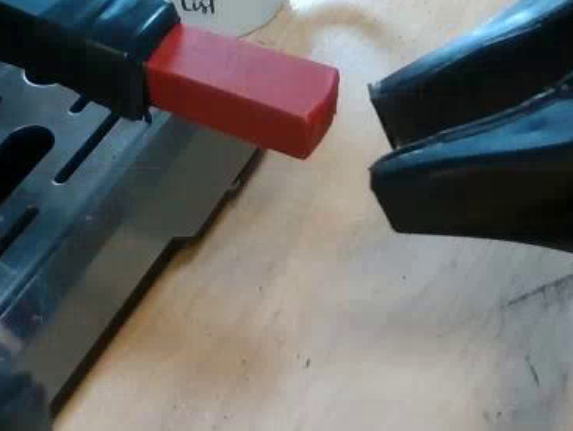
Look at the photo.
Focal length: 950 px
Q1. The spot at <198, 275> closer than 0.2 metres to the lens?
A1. No

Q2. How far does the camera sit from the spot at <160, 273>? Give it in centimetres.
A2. Approximately 39.2 centimetres

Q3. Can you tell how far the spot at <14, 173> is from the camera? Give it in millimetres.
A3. Approximately 366 millimetres

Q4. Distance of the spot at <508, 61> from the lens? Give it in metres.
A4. Approximately 0.234 metres

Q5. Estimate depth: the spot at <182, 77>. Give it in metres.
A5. Approximately 0.238 metres

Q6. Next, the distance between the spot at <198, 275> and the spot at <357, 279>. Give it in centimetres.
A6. Approximately 6.5 centimetres

